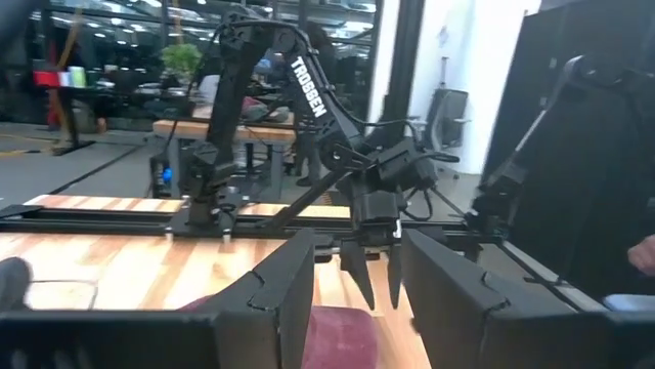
From the camera's viewpoint, the farther of pixel (x=80, y=159) and pixel (x=26, y=177) is pixel (x=80, y=159).
Of pixel (x=354, y=202) and pixel (x=466, y=70), the one with the larger depth is pixel (x=466, y=70).
The range from the camera to pixel (x=295, y=252) is 0.09 metres.
Comparing pixel (x=217, y=255) and pixel (x=114, y=65), the smaller distance from the camera belongs to pixel (x=217, y=255).
Pixel (x=26, y=177) and pixel (x=114, y=65) are 1.83 metres apart.
The distance of pixel (x=217, y=255) from pixel (x=295, y=252) is about 0.56 metres.
